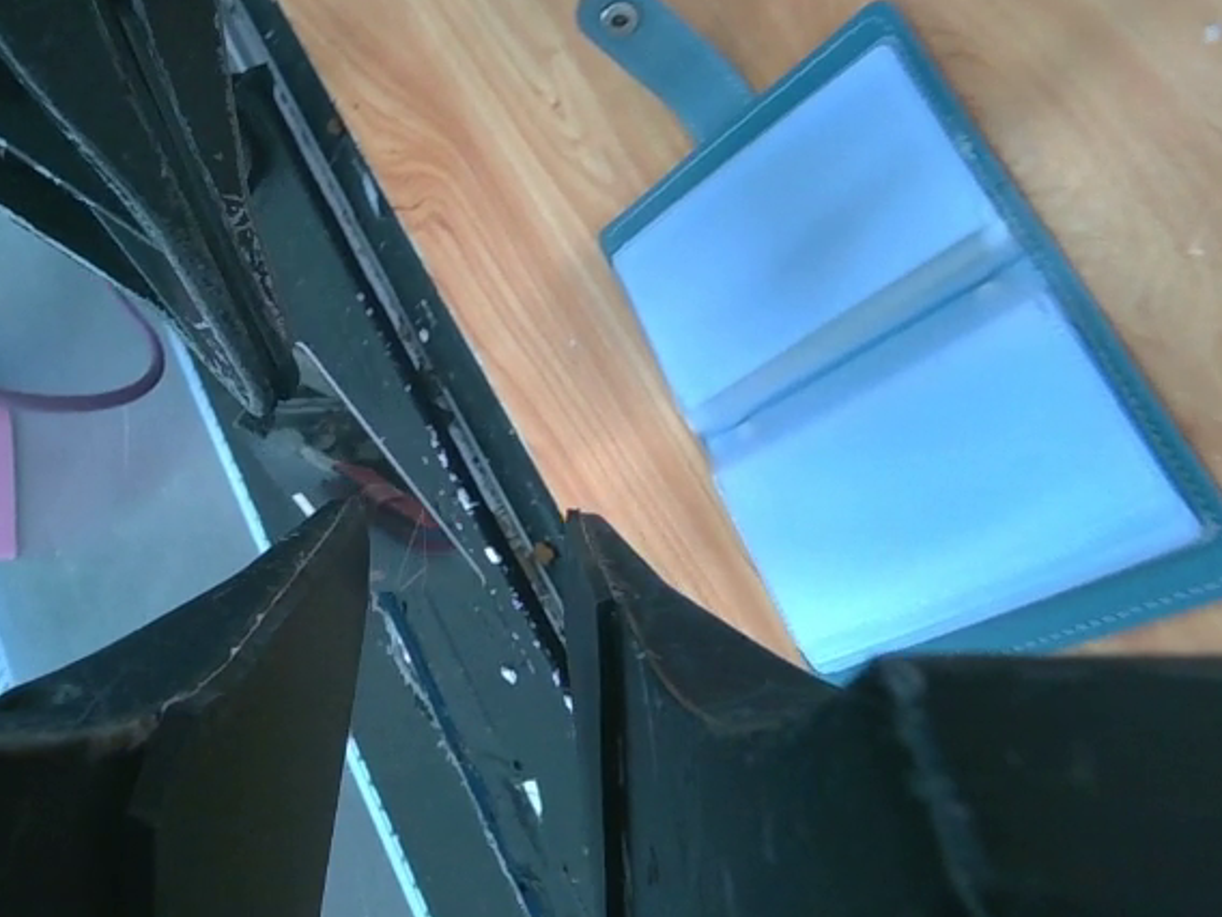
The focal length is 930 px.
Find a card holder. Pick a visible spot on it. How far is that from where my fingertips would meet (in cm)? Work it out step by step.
Where the fingertips would meet: at (461, 527), depth ≈ 14.9 cm
Card holder: at (973, 496), depth ≈ 21.5 cm
Forward = object depth - fingertip depth = 21.5 - 14.9 = 6.6 cm
Right of the fingertips ≈ 11.7 cm
Down from the fingertips ≈ 0.1 cm
Straight-line distance = √(forward² + right² + down²) = √(6.6² + 11.7² + 0.1²) = 13.4 cm
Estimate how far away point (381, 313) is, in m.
0.378
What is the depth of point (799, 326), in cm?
24.2
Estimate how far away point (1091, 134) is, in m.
0.205
